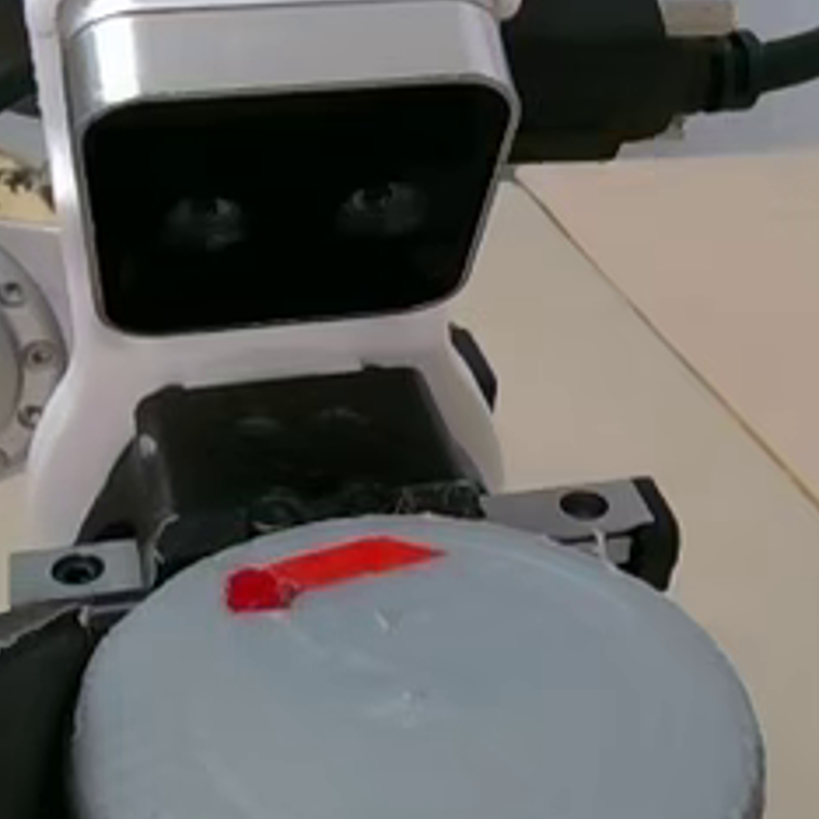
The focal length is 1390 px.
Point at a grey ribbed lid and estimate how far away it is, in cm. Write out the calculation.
Pixel: (414, 729)
Edge pixels: (75, 801), (757, 801)
Span in pixels = 757 - 75 = 682 px
True span ≈ 4.3 cm
Distance = focal length * true span / span in pixels = 1390 * 4.3 / 682 = 8.8 cm
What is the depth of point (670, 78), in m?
0.157
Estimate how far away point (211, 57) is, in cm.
13.0
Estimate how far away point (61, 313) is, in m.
0.243
